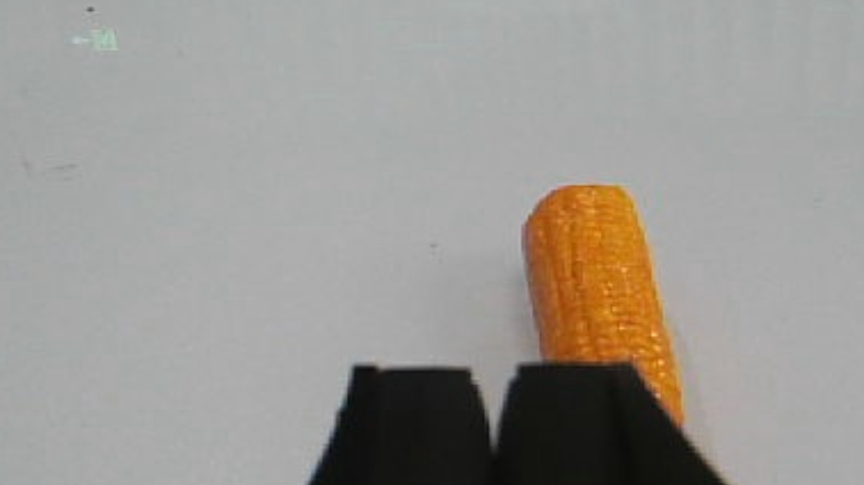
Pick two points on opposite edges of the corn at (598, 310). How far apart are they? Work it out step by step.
Physical span ≈ 3.9 cm
Edges: (537, 325), (657, 297)
Apparent span = √((657 - 537)² + (325 - 297)²) = 123 px
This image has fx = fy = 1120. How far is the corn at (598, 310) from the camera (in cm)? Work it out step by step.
Depth = focal length · physical span / apparent span = 1120 · 3.9 / 123 = 35.5 cm
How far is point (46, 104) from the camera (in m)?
0.60
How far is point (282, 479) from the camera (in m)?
0.35
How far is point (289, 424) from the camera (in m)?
0.37
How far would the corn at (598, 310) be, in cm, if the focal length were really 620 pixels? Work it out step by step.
Depth = focal length · physical span / apparent span = 620 · 3.9 / 123 = 19.7 cm
